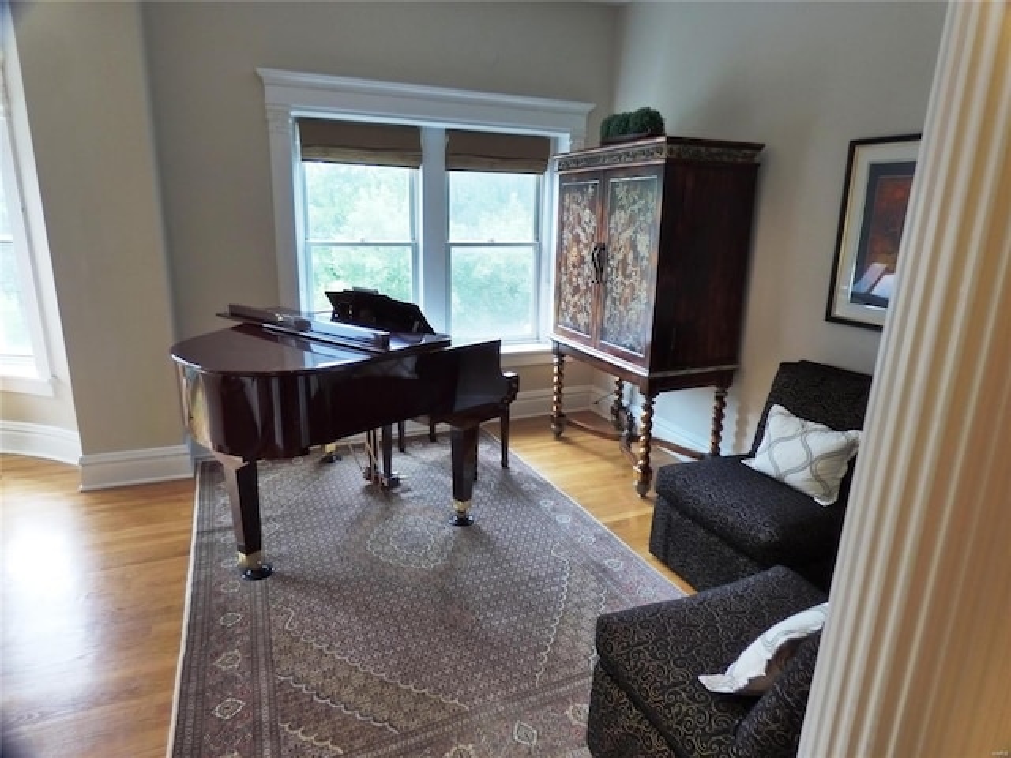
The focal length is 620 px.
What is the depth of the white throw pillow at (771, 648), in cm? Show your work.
Endpoints: (706, 689), (829, 604)
Real size: about 33.7 cm
Size in pixels = sqrt((829 - 706)^2 + (689 - 604)^2) = 150 px
Depth = focal length * real size / size in pixels = 620 * 33.7 / 150 = 139.3 cm
